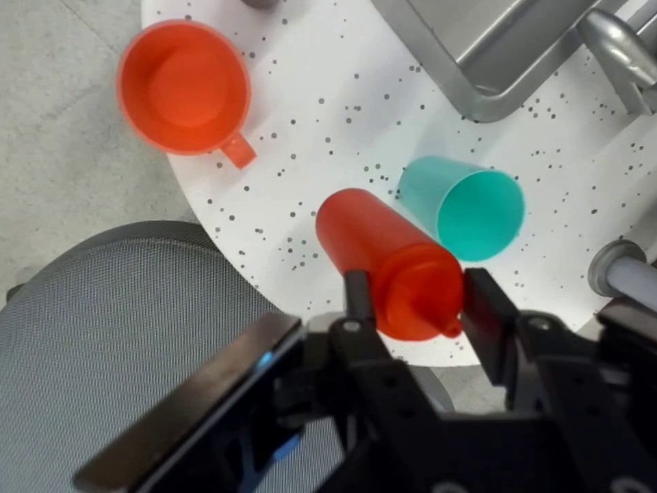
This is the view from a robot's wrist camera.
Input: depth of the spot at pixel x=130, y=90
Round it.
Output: about 23 centimetres
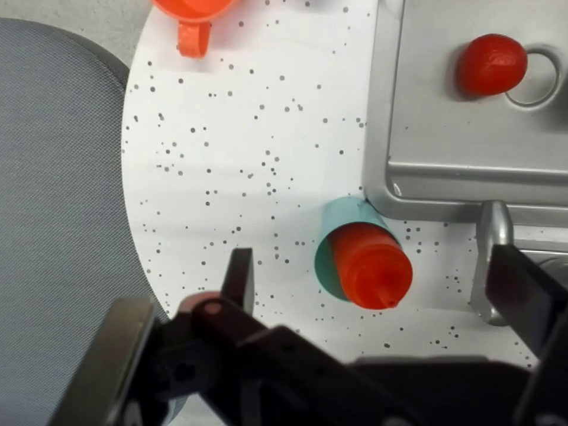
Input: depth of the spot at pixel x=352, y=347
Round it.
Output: about 32 centimetres
